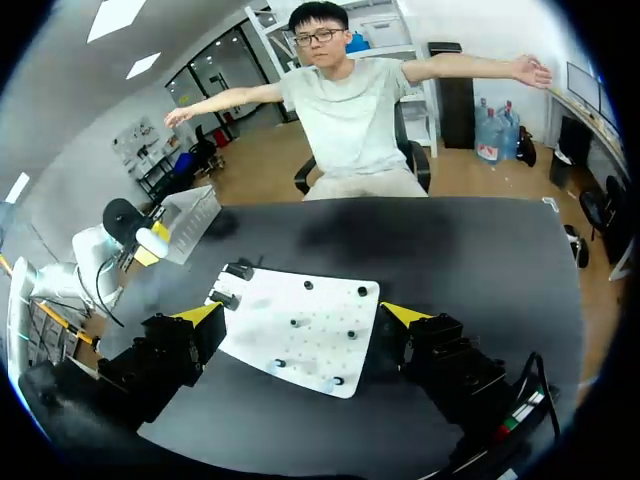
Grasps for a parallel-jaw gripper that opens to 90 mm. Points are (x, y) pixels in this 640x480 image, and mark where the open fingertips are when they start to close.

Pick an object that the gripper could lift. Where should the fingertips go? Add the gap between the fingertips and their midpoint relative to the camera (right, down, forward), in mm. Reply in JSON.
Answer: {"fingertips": [[236, 283], [246, 264]], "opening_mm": 42, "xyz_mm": [-122, 74, 368]}

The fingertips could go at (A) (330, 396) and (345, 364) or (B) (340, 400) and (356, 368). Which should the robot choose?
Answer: A

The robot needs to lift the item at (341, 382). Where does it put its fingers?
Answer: [[334, 368], [341, 393]]

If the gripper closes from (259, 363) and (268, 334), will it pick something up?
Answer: No

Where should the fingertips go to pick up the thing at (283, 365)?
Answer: [[277, 374], [285, 353]]

